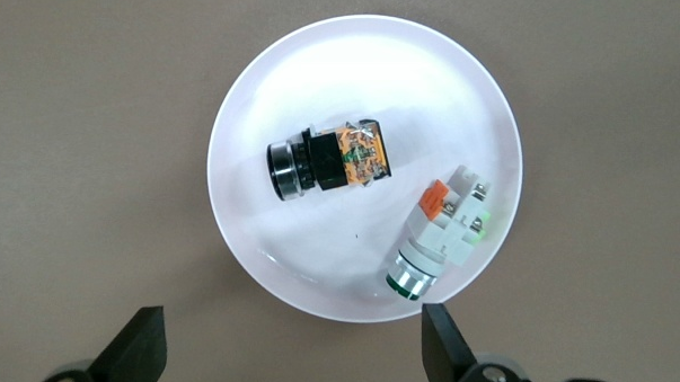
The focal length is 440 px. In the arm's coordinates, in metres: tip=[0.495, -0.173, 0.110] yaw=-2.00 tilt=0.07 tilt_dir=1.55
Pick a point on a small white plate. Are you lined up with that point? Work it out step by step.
Small white plate: pixel (320, 248)
Going straight down, the gripper lands at: (314, 222)
Offset right in the image: about 0.003 m
Offset up in the image: about -0.017 m
Image right, in the arm's axes = (cos(yaw), sin(yaw)) = (cos(-2.00), sin(-2.00)) = (-0.416, -0.909)
Image up, in the arm's axes = (-sin(yaw), cos(yaw)) = (0.909, -0.416)
Move = offset right * image right + offset up * image up = 0.003 * (-0.416, -0.909) + (-0.017) * (0.909, -0.416) = (-0.017, 0.004) m
New position = tip + move = (0.495, -0.173) + (-0.017, 0.004) = (0.478, -0.169) m
Length of the move = sqrt((-0.017)^2 + 0.004^2) = 0.017 m
Lined up (within 0.02 m)? 0.017 < 0.02, so yes
